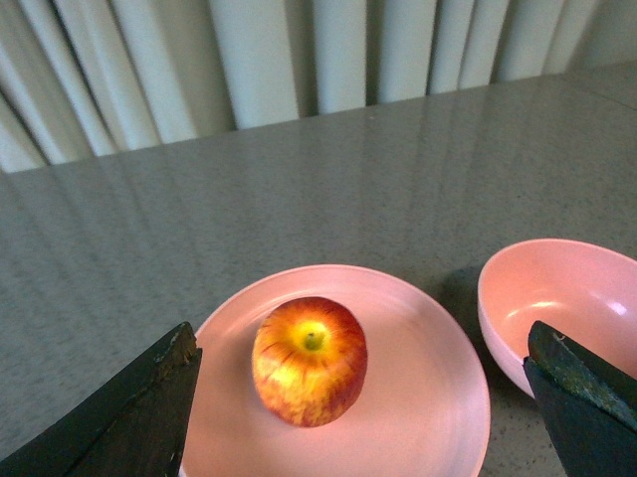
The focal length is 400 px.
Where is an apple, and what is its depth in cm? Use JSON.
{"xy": [311, 347], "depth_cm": 22.1}
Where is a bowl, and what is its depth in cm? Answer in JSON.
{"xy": [571, 285], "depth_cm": 30.1}
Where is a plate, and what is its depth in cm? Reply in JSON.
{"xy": [419, 419], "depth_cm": 24.9}
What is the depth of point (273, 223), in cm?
41.4
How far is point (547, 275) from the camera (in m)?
0.304
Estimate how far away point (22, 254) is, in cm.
38.9
